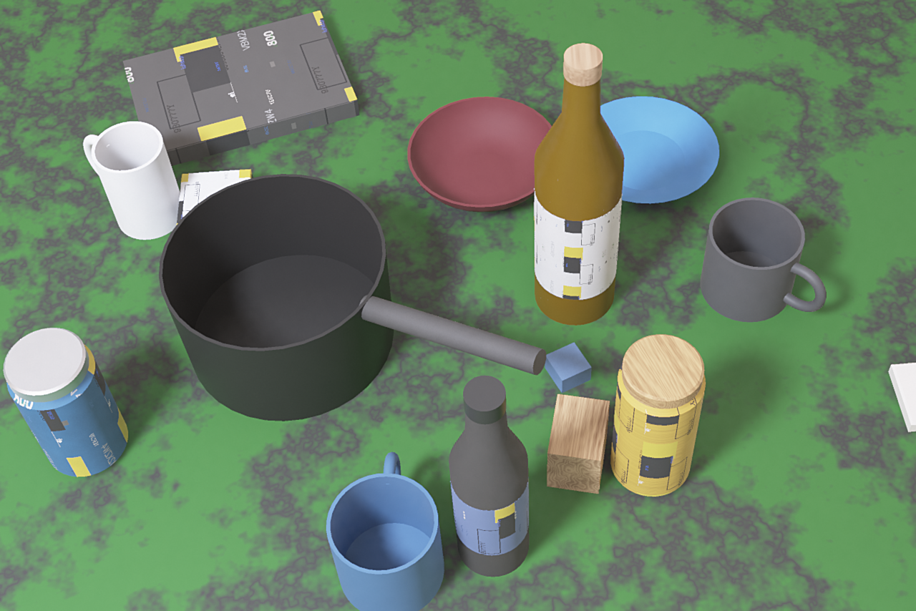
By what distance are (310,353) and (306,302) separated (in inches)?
6.31

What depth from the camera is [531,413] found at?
1163mm

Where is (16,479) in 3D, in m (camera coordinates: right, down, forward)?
(-0.392, 0.154, 1.148)

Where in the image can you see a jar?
(657, 414)

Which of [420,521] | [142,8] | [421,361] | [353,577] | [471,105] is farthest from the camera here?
[142,8]

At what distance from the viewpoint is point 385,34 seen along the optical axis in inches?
58.23

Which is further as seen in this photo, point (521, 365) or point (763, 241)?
point (763, 241)

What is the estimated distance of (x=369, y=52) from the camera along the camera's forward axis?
1462 millimetres

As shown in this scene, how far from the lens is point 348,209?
3.937 ft

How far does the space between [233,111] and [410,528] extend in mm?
528

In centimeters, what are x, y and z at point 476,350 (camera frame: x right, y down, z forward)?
(1.5, 3.7, 105.1)

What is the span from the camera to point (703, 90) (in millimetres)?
1400

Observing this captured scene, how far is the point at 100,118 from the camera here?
1.419 metres

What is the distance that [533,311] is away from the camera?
1.232 m

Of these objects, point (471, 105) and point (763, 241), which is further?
point (471, 105)

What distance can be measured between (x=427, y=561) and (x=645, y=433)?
7.82 inches

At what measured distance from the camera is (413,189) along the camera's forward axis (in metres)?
1.334

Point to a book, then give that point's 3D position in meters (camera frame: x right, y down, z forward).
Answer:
(242, 87), at (-0.234, -0.236, 1.405)

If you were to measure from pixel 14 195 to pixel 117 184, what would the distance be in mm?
174
